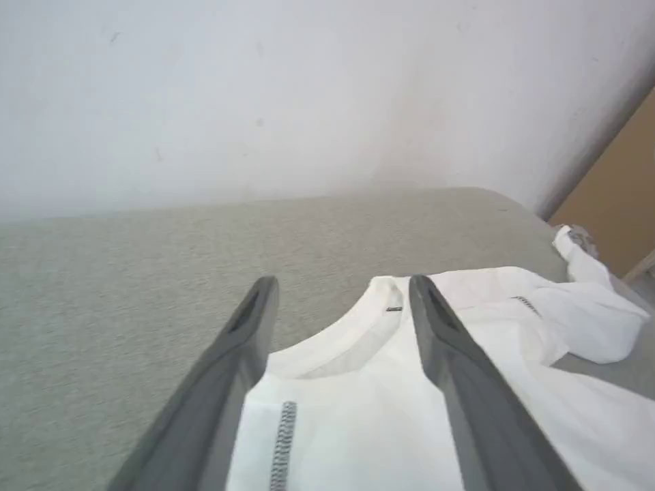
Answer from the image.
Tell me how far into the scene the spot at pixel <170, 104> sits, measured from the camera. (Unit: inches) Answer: It's roughly 15.8 in from the lens.
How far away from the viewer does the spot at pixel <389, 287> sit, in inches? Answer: Maybe 11.5 in.
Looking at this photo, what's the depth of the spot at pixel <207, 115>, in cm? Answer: About 42.7 cm.
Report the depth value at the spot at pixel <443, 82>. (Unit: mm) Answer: Roughly 518 mm from the viewpoint.
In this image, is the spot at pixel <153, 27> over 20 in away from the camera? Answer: no
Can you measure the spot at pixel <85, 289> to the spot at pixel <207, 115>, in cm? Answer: Roughly 26.5 cm.
